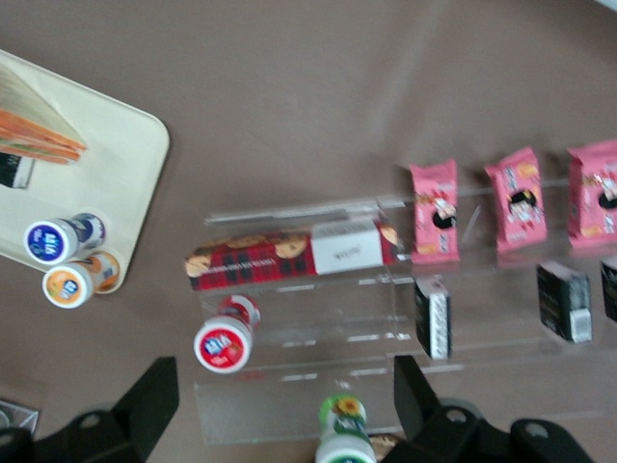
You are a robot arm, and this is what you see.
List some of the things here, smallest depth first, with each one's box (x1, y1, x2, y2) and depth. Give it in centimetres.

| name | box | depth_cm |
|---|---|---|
| white bottle | [315, 394, 377, 463] | 33.3 |
| white bottle | [194, 295, 260, 373] | 37.0 |
| small black box | [537, 261, 592, 343] | 38.2 |
| small black box | [416, 277, 451, 359] | 38.4 |
| red cookie box | [185, 219, 400, 291] | 41.3 |
| packaged sandwich | [0, 65, 86, 163] | 42.3 |
| pink snack bag | [568, 140, 617, 247] | 43.2 |
| pink snack bag | [485, 147, 548, 253] | 43.5 |
| pink snack bag | [410, 159, 460, 263] | 43.9 |
| white bottle | [23, 213, 106, 265] | 44.4 |
| white bottle | [42, 251, 121, 309] | 45.4 |
| white tray | [0, 50, 170, 289] | 51.2 |
| clear acrylic display stand | [195, 180, 617, 444] | 54.5 |

